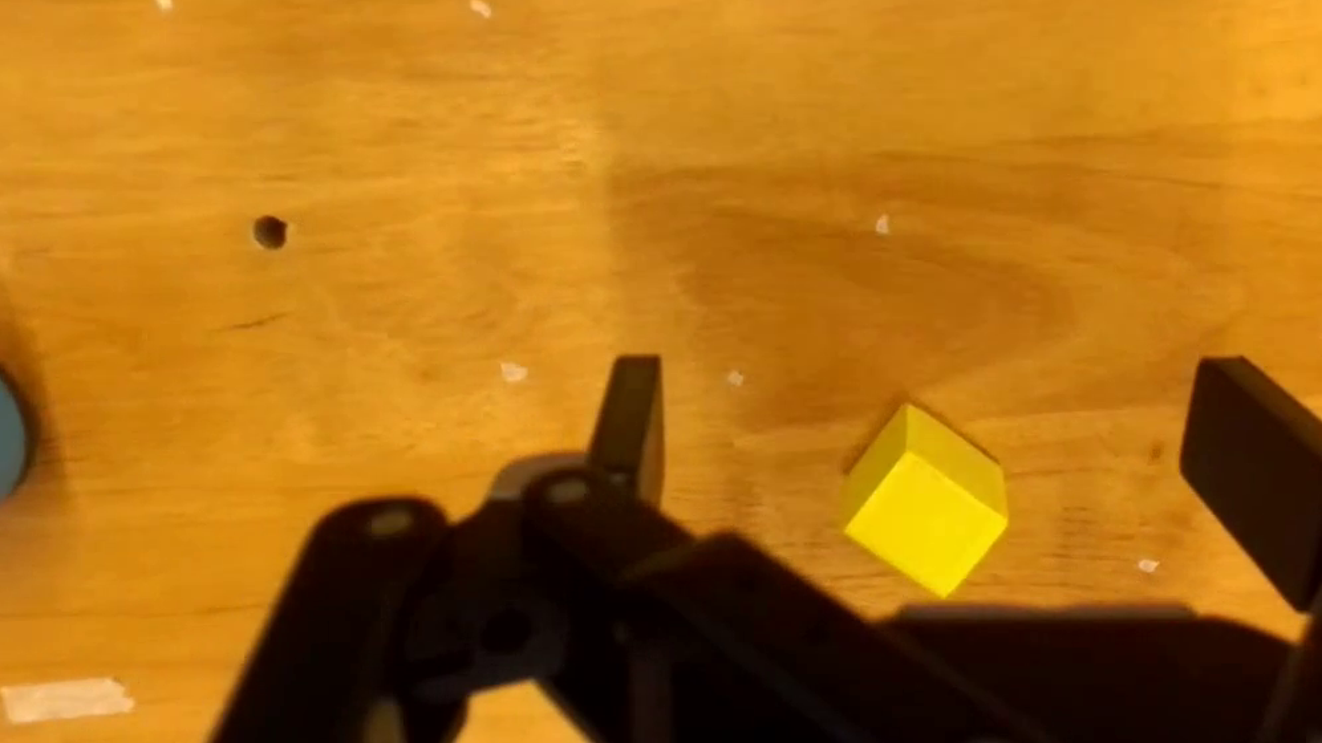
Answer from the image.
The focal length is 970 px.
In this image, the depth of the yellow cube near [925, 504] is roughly 246 millimetres.
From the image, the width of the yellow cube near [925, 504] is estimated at 41 millimetres.
